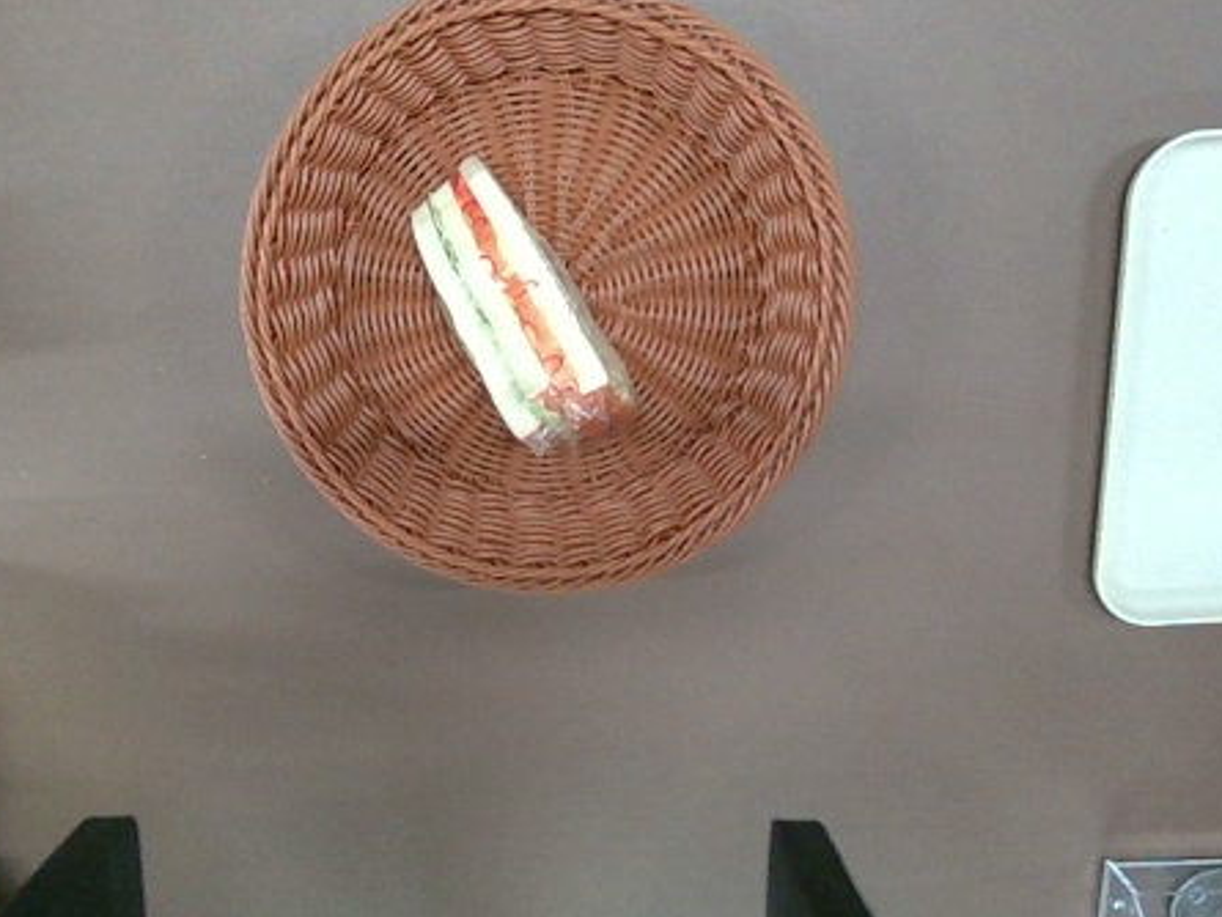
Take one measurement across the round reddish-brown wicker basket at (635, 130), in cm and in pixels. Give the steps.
Physical span ≈ 29.0 cm
Opposite edges: (243, 281), (852, 281)
Span in the image = 852 − 243 = 609 px
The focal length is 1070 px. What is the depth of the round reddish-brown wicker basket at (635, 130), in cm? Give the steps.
Depth = focal length × physical span ÷ span in the image = 1070 × 29.0 ÷ 609 = 51.0 cm
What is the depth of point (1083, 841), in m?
0.646
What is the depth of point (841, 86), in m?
0.531
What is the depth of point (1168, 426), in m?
0.574
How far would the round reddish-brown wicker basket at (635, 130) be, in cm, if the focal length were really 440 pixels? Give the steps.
Depth = focal length × physical span ÷ span in the image = 440 × 29.0 ÷ 609 = 21.0 cm
